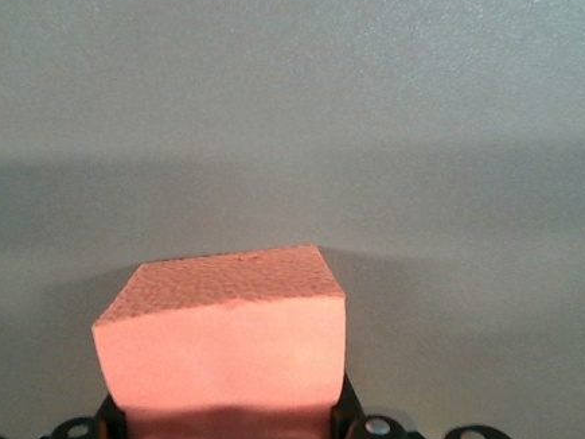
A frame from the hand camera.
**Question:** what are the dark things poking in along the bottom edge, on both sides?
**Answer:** black gripper parts

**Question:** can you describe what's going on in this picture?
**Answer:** a salmon-orange block with a rough, textured top sits at the bottom of the view, between the black parts of a gripper. behind it is a plain grey surface with soft shadows across it.

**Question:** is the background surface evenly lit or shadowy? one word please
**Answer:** shadowy

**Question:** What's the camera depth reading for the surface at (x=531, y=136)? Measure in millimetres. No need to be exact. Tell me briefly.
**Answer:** The surface at (x=531, y=136) lies at roughly 174 mm from the camera.

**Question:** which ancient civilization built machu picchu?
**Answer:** the inca

